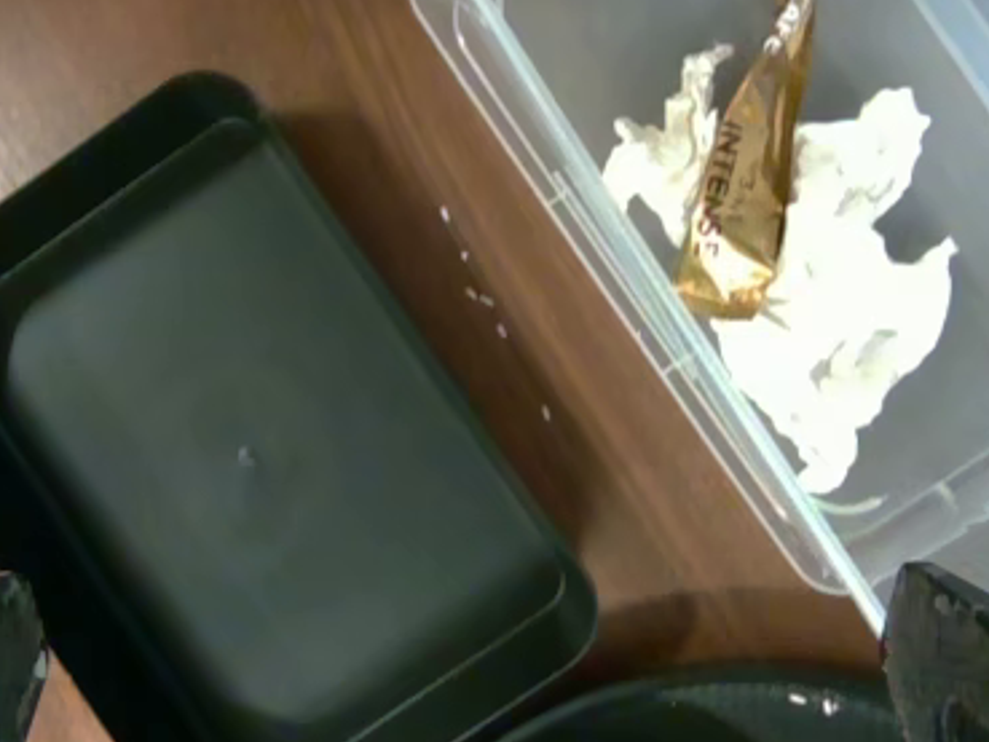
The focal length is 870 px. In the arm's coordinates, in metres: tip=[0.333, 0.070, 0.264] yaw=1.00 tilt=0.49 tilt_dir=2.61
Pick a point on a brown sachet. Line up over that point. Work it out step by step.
Brown sachet: at (727, 263)
Going straight down, the gripper lands at: (480, 412)
Offset right in the picture ≈ 0.094 m
Offset up in the picture ≈ 0.061 m
Picture right, in the arm's axes = (cos(yaw), sin(yaw)) = (cos(1.00), sin(1.00)) = (0.540, 0.841)
Picture up, in the arm's axes = (-sin(yaw), cos(yaw)) = (-0.841, 0.540)
Move = offset right × picture right + offset up × picture up = 0.094 × (0.540, 0.841) + 0.061 × (-0.841, 0.540) = (-0.001, 0.112) m
Goal = tip + move = (0.333, 0.070) + (-0.001, 0.112) = (0.332, 0.182) m
Distance to move = √((-0.001)² + 0.112²) = 0.112 m
Lined up already (within 0.02 m)? 0.112 ≥ 0.02, so no
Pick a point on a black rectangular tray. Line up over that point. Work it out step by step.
Black rectangular tray: at (180, 408)
Going straight down, the gripper lands at: (480, 412)
Offset right in the picture ≈ -0.127 m
Offset up in the picture ≈ 0.000 m
Picture right, in the arm's axes = (cos(yaw), sin(yaw)) = (cos(1.00), sin(1.00)) = (0.540, 0.841)
Picture up, in the arm's axes = (-sin(yaw), cos(yaw)) = (-0.841, 0.540)
Move = offset right × picture right + offset up × picture up = -0.127 × (0.540, 0.841) + 0.000 × (-0.841, 0.540) = (-0.069, -0.107) m
Goal = tip + move = (0.333, 0.070) + (-0.069, -0.107) = (0.264, -0.037) m
Distance to move = √((-0.069)² + (-0.107)²) = 0.127 m
Lined up already (within 0.02 m)? 0.127 ≥ 0.02, so no
